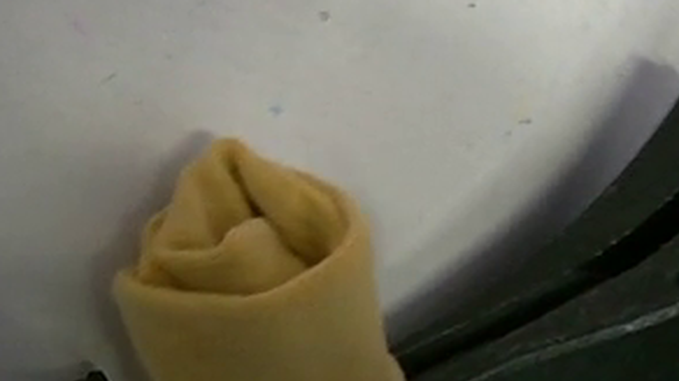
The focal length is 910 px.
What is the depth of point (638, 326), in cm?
16.5
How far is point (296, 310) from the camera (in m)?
0.137
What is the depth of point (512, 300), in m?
0.178
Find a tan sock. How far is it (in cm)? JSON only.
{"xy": [247, 300], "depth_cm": 13.5}
